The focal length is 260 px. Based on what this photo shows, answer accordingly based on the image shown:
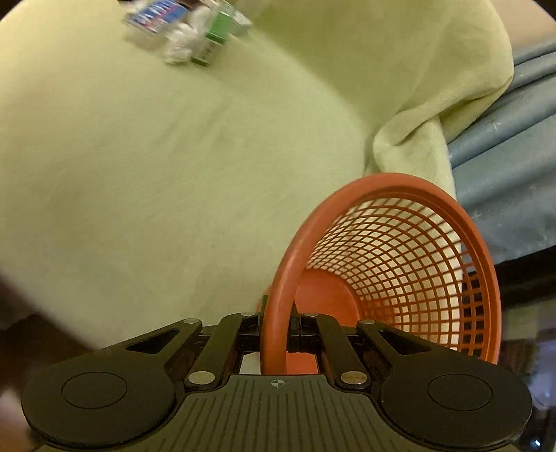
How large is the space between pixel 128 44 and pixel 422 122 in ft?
1.551

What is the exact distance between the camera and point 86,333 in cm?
16.6

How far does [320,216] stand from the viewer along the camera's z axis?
0.104 metres

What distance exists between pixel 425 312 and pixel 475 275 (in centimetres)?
5.3

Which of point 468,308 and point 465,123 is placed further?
point 465,123

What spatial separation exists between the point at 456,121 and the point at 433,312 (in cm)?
39.5

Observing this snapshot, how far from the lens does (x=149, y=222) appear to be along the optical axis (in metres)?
0.215

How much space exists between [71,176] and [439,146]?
0.481 metres

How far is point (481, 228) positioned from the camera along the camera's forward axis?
1.065 feet

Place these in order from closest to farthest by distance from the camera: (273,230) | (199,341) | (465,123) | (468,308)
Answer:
(199,341) → (468,308) → (273,230) → (465,123)

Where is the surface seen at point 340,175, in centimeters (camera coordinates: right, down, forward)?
(9.1, -9.7, 38.9)

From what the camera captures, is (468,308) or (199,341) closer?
(199,341)

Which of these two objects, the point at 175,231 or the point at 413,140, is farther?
the point at 413,140

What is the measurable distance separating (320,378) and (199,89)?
1.047ft

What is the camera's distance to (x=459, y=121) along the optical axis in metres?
0.363

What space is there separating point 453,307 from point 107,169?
0.323m

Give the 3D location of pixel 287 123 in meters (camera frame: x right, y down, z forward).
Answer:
(0.007, -0.161, 0.340)

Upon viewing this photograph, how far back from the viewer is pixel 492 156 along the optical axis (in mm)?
290

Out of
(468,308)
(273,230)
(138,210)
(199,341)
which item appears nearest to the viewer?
(199,341)

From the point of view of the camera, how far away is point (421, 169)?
1.093ft

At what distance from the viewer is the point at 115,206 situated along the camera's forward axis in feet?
0.652

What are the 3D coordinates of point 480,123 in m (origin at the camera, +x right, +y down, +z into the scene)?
(0.358, -0.205, 0.329)

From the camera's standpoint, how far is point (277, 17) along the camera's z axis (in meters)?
0.319
